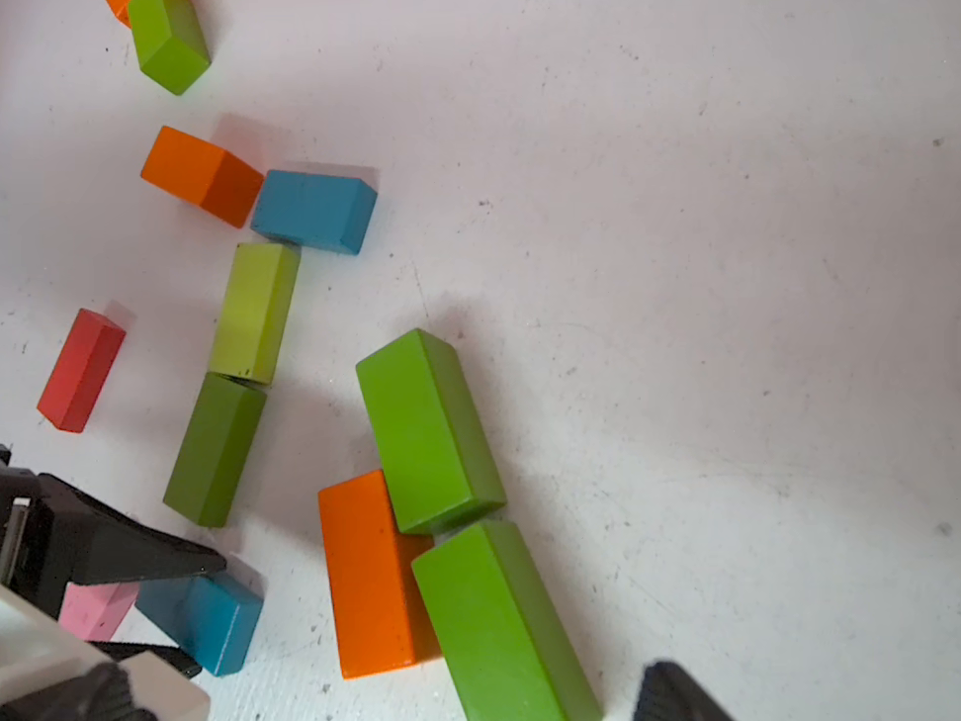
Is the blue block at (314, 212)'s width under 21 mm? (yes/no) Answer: no
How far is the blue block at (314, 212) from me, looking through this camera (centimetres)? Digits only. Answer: 30
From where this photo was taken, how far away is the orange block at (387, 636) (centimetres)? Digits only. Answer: 22
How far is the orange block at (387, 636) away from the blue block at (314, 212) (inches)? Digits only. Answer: 7
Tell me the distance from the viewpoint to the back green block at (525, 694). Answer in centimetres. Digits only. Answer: 19
